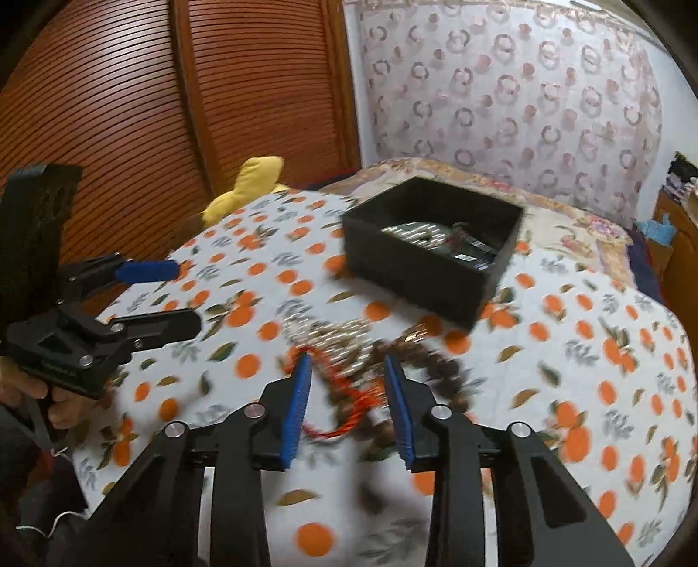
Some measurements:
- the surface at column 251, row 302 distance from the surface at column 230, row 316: 2 cm
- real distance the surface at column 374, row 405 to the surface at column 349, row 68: 231 cm
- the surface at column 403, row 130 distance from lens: 183 cm
